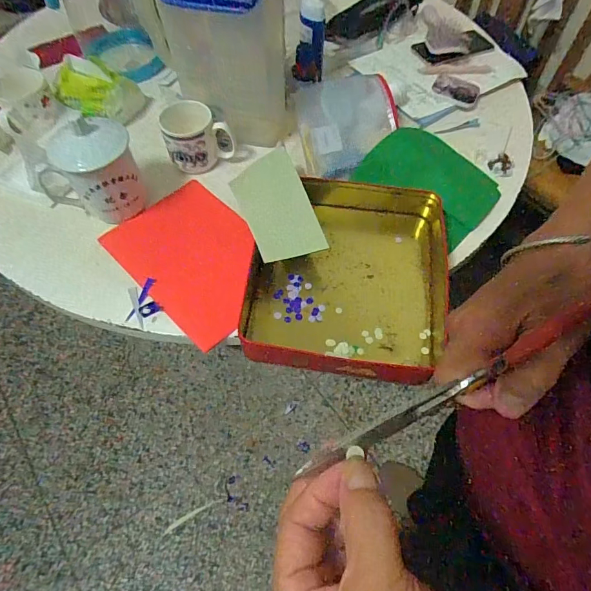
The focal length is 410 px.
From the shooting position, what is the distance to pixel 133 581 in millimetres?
958

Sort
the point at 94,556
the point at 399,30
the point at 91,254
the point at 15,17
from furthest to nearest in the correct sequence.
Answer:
the point at 15,17, the point at 94,556, the point at 399,30, the point at 91,254

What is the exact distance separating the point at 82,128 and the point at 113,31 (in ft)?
1.615

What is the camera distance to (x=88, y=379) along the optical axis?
1209 millimetres

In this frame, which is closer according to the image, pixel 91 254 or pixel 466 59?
pixel 91 254

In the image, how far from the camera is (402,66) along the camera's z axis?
30.52 inches

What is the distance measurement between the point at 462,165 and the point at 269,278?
0.377 metres

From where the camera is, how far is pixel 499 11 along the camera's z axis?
134.3cm

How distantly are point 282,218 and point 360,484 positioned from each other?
1.302 ft

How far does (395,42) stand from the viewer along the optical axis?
0.848m

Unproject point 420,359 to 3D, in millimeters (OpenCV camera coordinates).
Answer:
(154, 79, 504)

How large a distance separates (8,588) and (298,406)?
0.795m

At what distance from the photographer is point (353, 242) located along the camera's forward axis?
59.7cm

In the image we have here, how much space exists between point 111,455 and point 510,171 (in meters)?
1.144

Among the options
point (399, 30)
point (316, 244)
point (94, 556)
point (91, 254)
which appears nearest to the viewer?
point (316, 244)

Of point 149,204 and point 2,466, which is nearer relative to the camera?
point 149,204

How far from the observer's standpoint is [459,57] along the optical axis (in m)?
0.777

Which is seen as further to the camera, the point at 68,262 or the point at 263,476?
the point at 263,476

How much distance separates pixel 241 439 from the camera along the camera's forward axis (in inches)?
44.62

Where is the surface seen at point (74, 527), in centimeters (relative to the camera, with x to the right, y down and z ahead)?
(-55.0, 57.7, 101.8)

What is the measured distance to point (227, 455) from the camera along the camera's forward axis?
111.2cm

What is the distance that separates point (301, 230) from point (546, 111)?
1069mm

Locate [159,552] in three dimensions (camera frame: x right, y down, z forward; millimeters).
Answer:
(-329, 624, 992)
